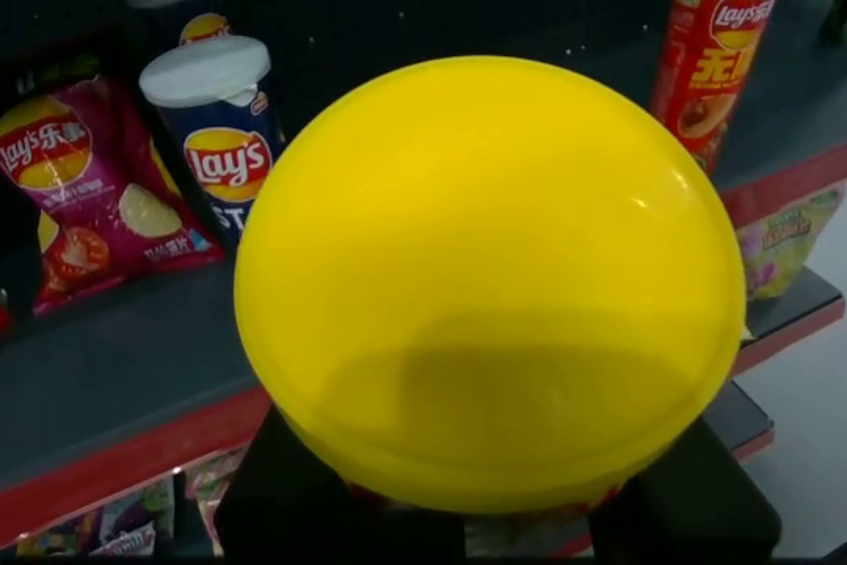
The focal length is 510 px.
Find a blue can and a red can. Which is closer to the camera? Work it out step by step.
Blue can: pixel (204, 79), depth ≈ 25.9 cm
Red can: pixel (714, 25), depth ≈ 37.5 cm
Compare the depths: 25.9 < 37.5
Answer: blue can
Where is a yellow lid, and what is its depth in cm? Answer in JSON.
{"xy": [491, 277], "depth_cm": 6.4}
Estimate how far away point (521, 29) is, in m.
0.614
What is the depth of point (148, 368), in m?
0.400
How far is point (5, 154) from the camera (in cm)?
41.3
